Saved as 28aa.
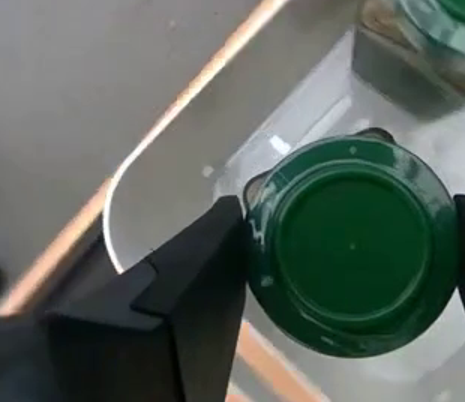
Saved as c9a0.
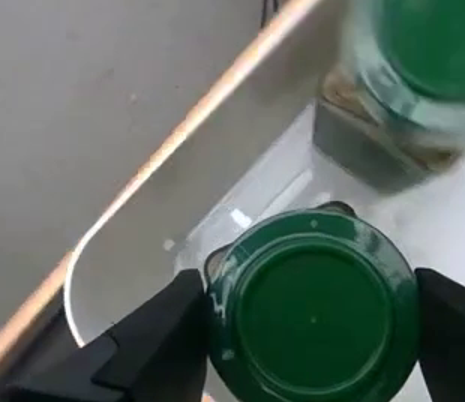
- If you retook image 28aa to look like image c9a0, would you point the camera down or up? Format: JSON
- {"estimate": "up"}
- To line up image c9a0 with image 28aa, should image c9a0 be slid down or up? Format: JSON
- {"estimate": "up"}
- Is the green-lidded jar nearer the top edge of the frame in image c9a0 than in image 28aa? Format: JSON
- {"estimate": "no"}
